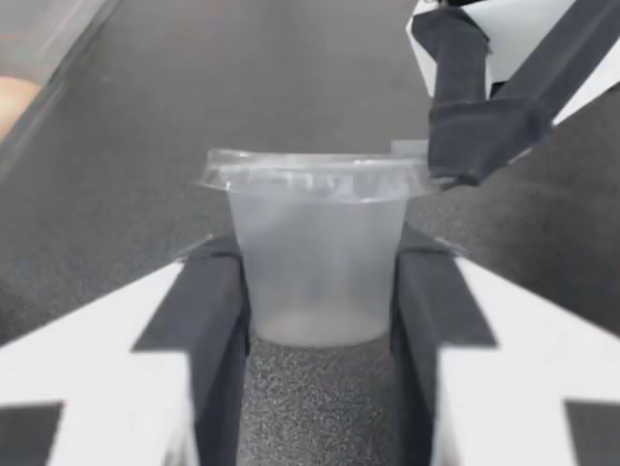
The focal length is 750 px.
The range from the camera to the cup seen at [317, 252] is 10.6 cm.
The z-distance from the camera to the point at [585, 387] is 6.4 cm.
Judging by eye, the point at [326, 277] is 10.7 cm from the camera.
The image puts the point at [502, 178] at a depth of 31.6 cm.
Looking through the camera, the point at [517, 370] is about 6.7 cm away.
